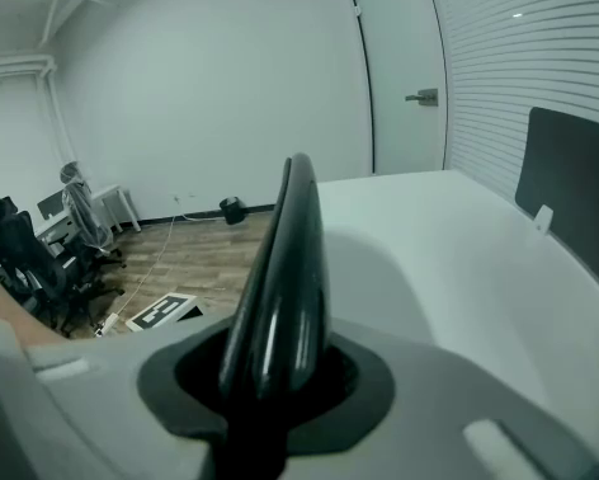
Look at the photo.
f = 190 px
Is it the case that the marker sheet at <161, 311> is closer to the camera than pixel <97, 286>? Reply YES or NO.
YES
